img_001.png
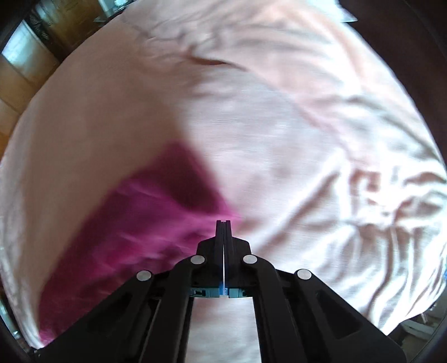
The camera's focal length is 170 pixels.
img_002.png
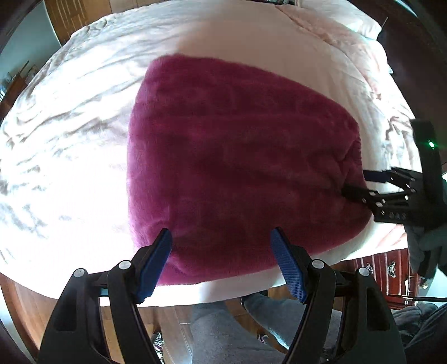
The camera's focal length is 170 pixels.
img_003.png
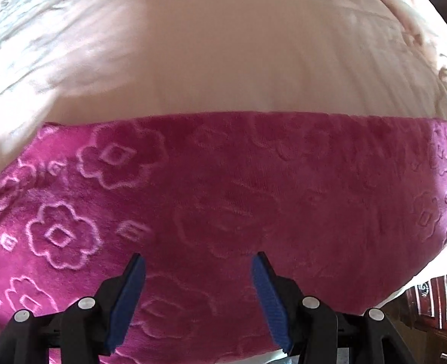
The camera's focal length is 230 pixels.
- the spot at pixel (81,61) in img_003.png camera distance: 0.186 metres
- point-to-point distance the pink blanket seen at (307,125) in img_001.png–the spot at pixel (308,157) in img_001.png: 0.042 metres
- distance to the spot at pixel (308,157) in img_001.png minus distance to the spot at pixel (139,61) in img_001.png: -0.096 metres
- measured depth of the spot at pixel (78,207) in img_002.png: 0.183 metres
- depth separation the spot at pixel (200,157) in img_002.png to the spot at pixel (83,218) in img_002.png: 0.041 metres
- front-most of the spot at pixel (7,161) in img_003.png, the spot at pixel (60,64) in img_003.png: the spot at pixel (7,161) in img_003.png
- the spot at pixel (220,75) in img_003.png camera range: 0.193 metres
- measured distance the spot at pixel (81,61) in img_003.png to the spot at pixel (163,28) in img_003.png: 0.092 metres
